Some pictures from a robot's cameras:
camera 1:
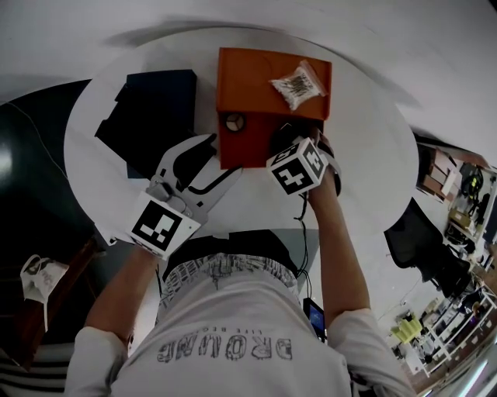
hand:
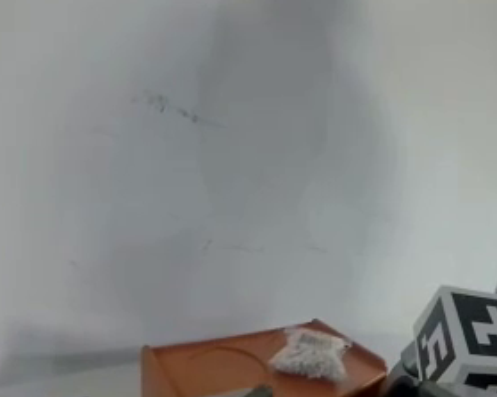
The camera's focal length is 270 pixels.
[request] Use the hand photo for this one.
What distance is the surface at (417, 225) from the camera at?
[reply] 57.2 cm.
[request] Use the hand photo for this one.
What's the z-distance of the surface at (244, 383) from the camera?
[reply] 21.7 cm.
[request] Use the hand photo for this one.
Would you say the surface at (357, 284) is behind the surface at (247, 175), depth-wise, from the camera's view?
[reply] Yes.
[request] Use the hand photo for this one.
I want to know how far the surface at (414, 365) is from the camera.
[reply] 14.9 cm.
